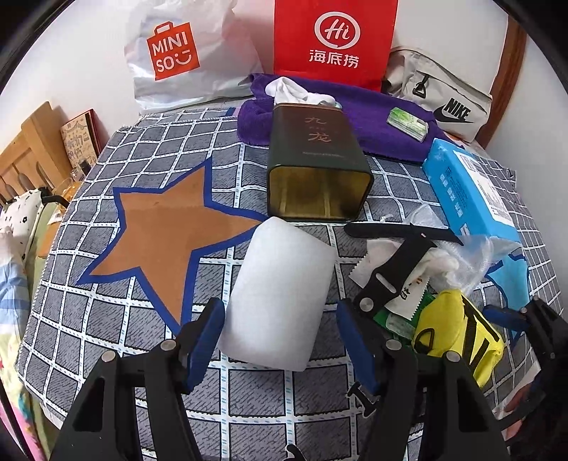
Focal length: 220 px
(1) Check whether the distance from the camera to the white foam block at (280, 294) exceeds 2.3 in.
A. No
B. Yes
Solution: B
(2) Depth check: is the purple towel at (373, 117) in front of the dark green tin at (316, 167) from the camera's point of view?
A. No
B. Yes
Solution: A
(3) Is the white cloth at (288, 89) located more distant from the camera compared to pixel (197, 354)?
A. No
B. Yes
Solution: B
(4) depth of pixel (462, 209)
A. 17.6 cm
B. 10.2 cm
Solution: A
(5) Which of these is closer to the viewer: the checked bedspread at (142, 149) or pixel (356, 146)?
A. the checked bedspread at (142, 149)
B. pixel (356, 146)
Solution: B
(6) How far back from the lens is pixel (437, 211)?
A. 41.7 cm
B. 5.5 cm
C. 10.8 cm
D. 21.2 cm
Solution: D
